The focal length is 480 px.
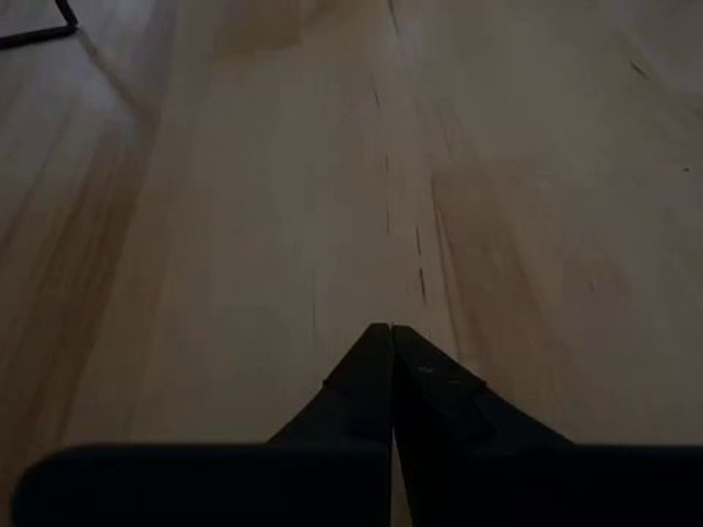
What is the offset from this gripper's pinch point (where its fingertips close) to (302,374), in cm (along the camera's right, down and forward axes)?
(-2.4, 1.0, 1.9)

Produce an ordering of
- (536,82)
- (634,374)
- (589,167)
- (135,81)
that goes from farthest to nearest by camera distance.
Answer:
(135,81)
(536,82)
(589,167)
(634,374)

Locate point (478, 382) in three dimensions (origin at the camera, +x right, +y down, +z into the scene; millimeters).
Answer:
(21, 19, 77)

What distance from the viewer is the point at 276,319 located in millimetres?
140

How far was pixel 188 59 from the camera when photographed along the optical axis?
242 mm

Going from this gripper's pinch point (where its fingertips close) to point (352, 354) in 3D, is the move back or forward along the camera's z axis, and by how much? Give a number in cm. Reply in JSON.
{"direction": "back", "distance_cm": 2.2}

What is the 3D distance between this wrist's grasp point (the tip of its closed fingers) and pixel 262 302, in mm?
52

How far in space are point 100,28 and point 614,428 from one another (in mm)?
323

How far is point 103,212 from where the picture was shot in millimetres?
181

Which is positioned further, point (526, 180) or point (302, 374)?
point (526, 180)

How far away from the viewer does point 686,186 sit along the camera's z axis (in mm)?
145

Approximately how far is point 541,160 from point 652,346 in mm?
72

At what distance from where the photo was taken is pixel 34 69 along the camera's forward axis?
0.262 meters

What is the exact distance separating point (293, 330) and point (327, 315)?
0.011 metres

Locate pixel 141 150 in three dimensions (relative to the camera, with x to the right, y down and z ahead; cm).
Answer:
(-8.9, -4.8, 20.1)

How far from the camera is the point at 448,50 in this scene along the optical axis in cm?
21.0

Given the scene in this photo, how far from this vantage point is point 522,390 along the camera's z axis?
0.382ft

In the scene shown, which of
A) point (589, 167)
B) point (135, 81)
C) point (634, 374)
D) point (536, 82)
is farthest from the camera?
point (135, 81)

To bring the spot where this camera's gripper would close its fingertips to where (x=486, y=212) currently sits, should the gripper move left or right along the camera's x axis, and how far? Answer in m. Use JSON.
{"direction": "right", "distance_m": 0.032}

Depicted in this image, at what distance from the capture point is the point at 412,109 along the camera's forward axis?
0.620ft

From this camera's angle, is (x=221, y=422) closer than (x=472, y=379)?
No

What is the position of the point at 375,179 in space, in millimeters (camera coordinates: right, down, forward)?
(8, -30, 168)

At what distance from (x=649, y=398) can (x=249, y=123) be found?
17.0cm

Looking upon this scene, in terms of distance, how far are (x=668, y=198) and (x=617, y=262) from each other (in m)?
0.031

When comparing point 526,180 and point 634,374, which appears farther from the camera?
point 526,180

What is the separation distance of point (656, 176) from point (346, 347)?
0.370 feet

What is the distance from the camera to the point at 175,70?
236 mm
